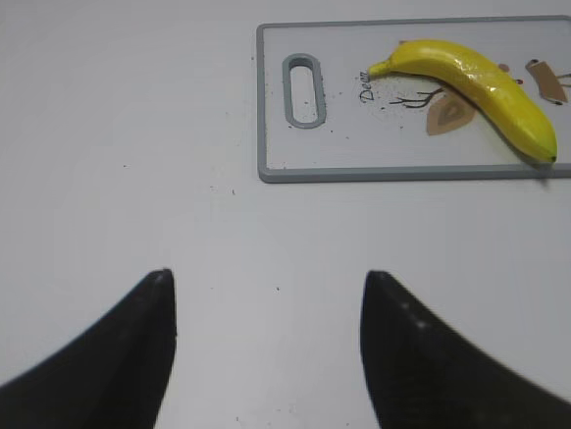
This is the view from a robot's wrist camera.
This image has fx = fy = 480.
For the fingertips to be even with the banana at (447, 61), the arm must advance 14.8 inches.
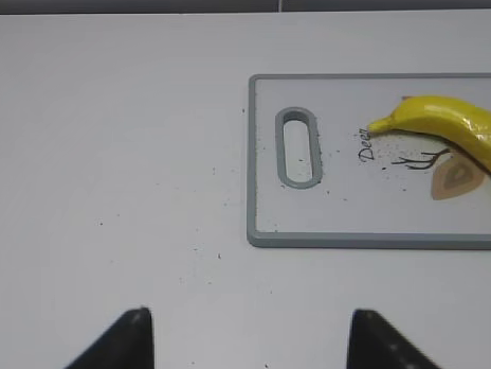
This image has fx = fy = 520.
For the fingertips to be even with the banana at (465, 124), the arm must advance 14.1 inches.
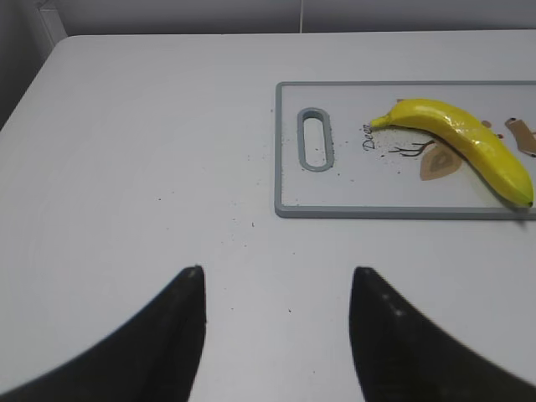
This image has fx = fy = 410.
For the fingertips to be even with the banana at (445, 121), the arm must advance 14.2 inches.
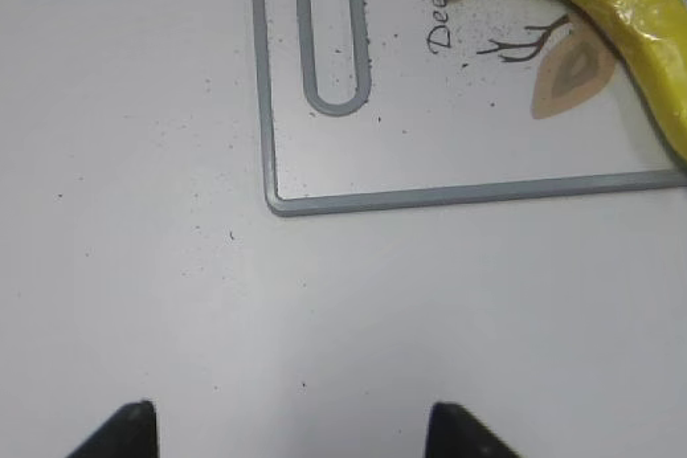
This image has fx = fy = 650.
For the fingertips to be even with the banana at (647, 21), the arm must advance 11.0 inches.
